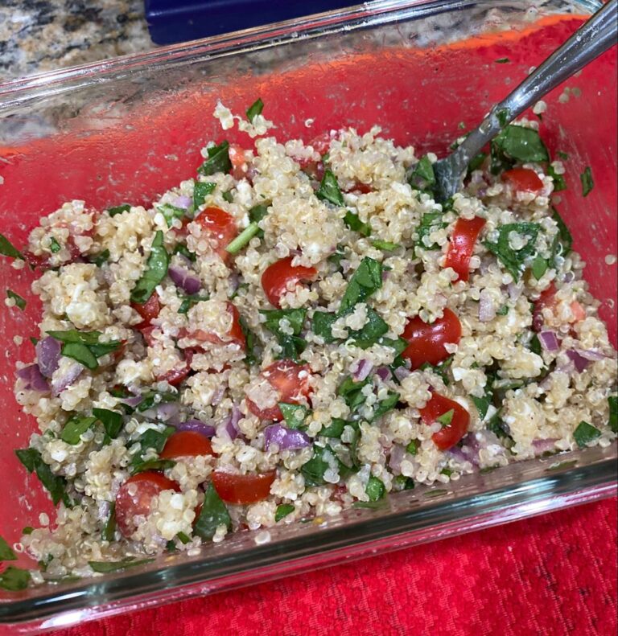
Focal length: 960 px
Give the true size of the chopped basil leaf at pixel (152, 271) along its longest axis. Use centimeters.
About 2.6 centimeters
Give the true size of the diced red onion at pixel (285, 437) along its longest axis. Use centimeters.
About 1.5 centimeters
